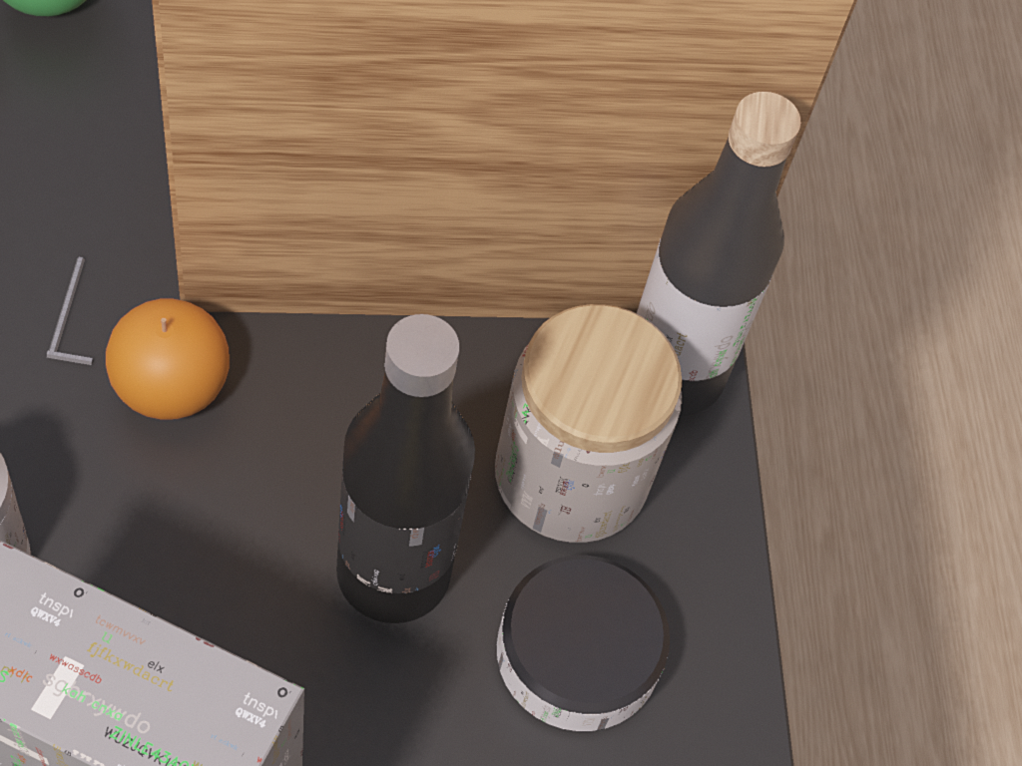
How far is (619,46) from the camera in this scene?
2.722 ft

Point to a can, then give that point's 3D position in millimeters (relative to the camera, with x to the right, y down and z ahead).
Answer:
[582,642], at (36, 129, 902)

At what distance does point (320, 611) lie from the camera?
3.059ft

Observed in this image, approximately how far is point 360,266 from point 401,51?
0.181 m

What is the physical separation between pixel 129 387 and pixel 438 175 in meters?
0.195

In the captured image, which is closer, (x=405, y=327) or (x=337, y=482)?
(x=405, y=327)

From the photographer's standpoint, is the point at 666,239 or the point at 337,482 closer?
the point at 666,239

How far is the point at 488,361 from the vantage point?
1017 mm

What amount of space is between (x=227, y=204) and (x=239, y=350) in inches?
4.22

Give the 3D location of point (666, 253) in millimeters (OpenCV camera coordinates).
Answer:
(78, -65, 910)

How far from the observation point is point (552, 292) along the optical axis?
1.012m

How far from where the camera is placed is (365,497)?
820mm

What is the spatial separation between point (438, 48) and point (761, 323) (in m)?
1.055

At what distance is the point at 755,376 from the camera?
5.920 ft

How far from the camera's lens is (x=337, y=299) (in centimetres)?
100.8

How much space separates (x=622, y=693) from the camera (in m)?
0.891

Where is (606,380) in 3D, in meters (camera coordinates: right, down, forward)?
(0.046, -0.001, 0.884)

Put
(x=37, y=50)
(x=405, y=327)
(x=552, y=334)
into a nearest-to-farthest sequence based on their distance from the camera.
(x=405, y=327)
(x=552, y=334)
(x=37, y=50)
